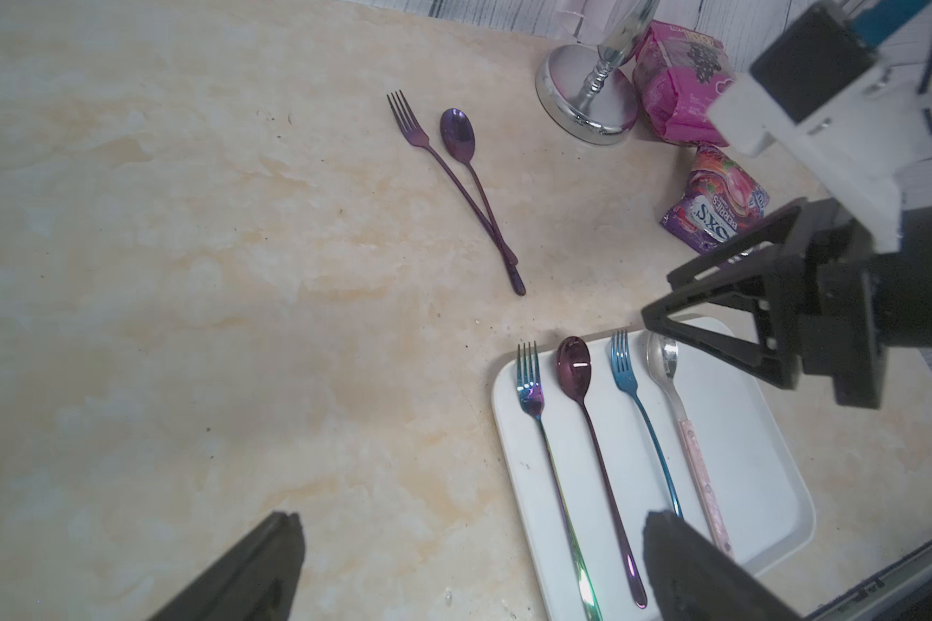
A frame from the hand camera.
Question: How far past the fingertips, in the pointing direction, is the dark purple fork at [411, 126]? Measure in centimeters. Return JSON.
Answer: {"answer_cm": 34.7}

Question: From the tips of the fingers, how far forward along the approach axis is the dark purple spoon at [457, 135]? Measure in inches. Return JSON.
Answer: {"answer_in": 13.6}

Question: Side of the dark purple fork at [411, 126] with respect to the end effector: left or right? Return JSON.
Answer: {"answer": "left"}

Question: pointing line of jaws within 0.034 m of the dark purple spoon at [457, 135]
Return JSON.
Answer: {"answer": false}

